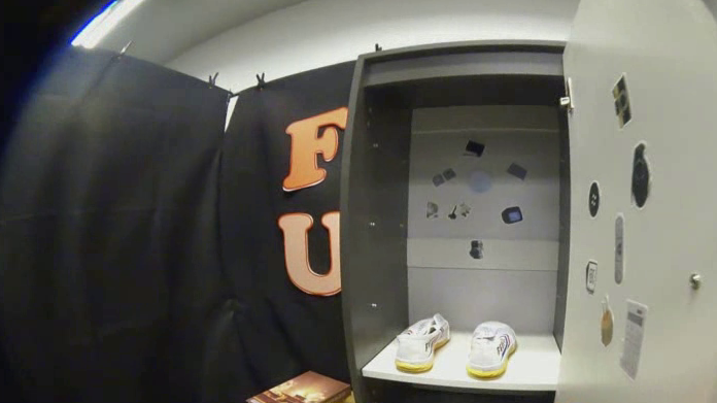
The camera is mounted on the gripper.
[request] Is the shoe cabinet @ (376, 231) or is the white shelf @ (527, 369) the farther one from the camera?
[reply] shoe cabinet
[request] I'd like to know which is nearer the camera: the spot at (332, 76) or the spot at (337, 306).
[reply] spot at (337, 306)
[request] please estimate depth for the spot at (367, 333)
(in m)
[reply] 0.538
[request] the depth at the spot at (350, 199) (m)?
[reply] 0.531
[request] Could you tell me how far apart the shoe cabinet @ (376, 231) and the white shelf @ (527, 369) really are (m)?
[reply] 0.379
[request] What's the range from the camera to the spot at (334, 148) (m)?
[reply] 1.057
